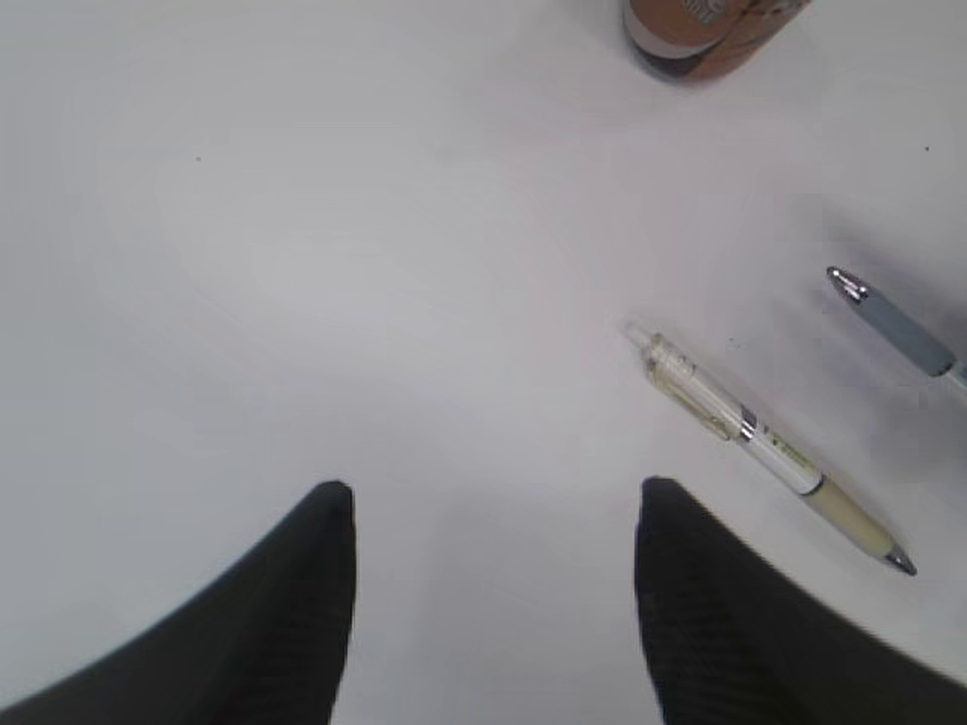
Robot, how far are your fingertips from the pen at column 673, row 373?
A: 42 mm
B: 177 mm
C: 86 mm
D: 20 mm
B: 177 mm
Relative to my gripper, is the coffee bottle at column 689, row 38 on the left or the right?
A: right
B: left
A: right
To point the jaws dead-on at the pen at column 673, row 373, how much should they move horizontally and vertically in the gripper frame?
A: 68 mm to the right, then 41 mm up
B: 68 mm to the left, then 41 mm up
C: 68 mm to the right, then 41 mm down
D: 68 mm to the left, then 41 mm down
C: 68 mm to the right, then 41 mm down
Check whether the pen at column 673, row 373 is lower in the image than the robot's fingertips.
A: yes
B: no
B: no
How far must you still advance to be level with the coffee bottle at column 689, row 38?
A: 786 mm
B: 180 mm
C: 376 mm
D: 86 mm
B: 180 mm
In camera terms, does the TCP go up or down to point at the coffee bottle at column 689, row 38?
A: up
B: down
A: up
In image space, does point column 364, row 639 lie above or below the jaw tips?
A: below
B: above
A: below
